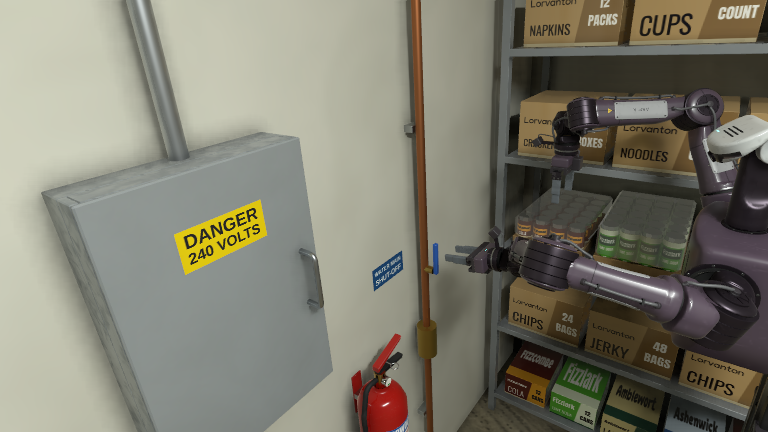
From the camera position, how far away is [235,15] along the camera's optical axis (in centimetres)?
79.2

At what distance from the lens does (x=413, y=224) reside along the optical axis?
1.414 metres

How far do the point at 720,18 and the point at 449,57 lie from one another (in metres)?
0.724

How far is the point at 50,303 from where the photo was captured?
0.651 meters

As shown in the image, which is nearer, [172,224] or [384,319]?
[172,224]

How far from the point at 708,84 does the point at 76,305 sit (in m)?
1.963

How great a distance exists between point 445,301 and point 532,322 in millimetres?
459

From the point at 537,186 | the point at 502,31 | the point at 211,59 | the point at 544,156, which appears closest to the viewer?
the point at 211,59

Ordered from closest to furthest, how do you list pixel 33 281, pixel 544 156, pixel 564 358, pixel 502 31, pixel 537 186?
pixel 33 281, pixel 502 31, pixel 544 156, pixel 537 186, pixel 564 358

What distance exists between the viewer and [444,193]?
5.039 ft

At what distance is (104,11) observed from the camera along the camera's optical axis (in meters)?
0.632

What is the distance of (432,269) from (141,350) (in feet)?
3.023

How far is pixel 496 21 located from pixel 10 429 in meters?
1.676

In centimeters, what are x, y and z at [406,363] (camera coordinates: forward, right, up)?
(156.2, 7.9, -52.1)

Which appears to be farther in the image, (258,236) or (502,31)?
(502,31)

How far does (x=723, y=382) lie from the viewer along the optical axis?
4.949 ft

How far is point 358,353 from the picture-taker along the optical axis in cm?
131.2

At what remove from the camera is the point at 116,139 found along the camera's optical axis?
0.678 m

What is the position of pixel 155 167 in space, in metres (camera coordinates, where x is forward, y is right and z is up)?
(0.691, -0.357, 0.076)

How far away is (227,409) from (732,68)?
73.43 inches

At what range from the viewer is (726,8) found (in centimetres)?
116.8

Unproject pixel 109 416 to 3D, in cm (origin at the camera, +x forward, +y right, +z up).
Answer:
(75.5, -46.8, -34.2)

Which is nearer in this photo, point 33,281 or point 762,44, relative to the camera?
point 33,281
